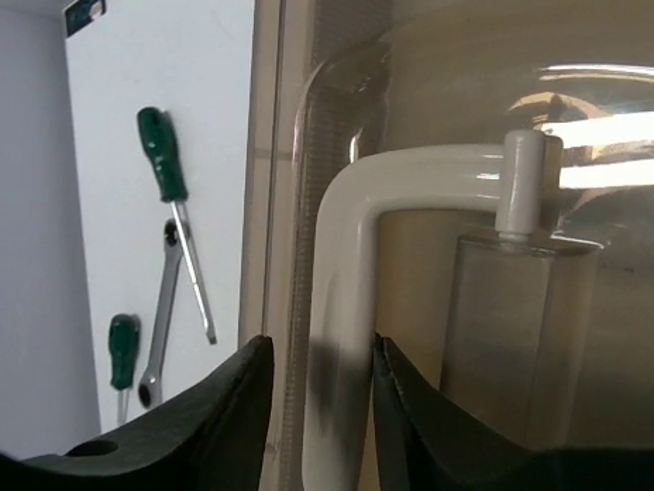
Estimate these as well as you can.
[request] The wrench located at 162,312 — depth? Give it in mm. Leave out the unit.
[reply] 610
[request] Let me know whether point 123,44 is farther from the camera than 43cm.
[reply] Yes
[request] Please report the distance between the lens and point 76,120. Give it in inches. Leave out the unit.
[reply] 28.8
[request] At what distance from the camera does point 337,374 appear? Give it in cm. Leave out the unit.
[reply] 14.5
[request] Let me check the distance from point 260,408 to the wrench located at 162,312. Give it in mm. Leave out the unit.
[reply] 516
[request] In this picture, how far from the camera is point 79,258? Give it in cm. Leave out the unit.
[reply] 77.5
